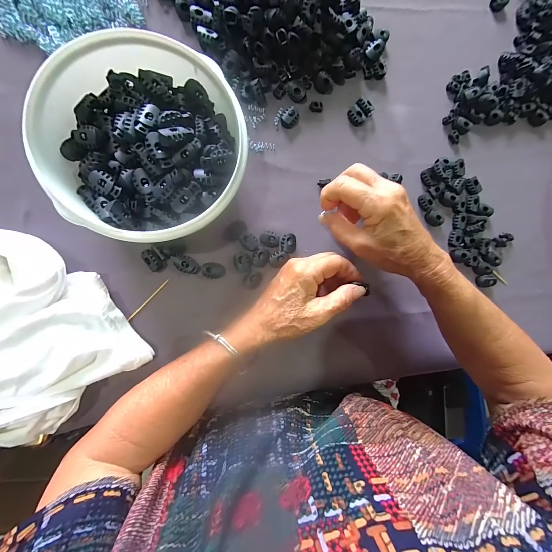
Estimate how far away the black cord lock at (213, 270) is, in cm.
28.2
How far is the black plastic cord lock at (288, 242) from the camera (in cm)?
29.4
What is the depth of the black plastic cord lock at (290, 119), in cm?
29.3
